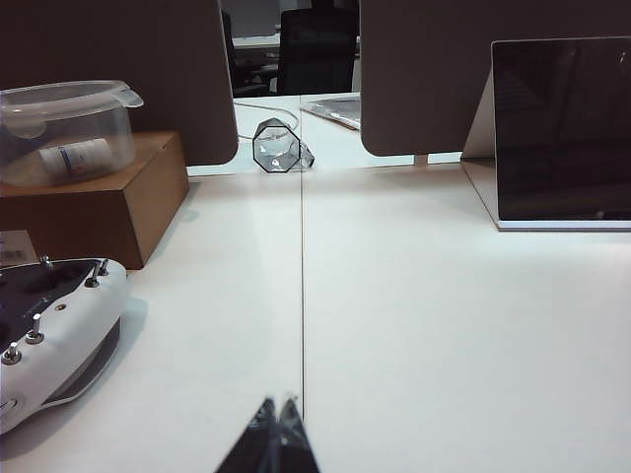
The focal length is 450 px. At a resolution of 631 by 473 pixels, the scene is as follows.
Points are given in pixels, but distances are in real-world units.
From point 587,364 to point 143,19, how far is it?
0.653 metres

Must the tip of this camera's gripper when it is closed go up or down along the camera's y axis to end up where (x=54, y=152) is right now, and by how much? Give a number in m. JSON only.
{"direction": "up", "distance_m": 0.123}

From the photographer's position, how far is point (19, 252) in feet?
1.537

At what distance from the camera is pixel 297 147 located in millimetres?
739

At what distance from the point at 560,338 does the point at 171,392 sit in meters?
0.303

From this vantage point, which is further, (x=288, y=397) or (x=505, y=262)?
(x=505, y=262)

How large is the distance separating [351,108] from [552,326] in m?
0.842

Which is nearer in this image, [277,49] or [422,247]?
[422,247]

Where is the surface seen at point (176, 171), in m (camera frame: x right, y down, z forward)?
(-0.207, -0.093, 0.633)

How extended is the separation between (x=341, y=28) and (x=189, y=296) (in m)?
2.072

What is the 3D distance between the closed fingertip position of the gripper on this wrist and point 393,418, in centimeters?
22.5

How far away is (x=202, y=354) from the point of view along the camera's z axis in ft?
1.180

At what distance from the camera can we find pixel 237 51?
3.309 m

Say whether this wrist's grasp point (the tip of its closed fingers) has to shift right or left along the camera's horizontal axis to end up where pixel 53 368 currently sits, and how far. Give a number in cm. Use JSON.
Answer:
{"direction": "left", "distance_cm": 16.5}

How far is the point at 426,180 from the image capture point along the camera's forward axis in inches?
27.02

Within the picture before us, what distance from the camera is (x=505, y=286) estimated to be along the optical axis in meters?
0.427

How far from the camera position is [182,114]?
67.7 cm

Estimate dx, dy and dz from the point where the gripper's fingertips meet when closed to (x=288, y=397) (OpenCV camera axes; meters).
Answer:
(-0.016, 0.075, 0.222)

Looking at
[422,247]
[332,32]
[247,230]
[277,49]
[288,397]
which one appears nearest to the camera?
[288,397]

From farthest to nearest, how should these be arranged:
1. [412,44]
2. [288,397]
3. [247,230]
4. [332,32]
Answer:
[332,32] > [412,44] > [247,230] > [288,397]

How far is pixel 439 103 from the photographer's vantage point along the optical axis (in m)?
0.696

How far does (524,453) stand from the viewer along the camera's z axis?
270 millimetres

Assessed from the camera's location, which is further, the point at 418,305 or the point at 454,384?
the point at 418,305

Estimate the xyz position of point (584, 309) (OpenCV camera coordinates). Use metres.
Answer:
(0.226, 0.063, 0.391)

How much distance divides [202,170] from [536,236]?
530 millimetres

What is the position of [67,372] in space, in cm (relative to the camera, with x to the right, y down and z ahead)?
(-17.2, 9.1, 30.3)

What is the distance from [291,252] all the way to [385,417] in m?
0.240
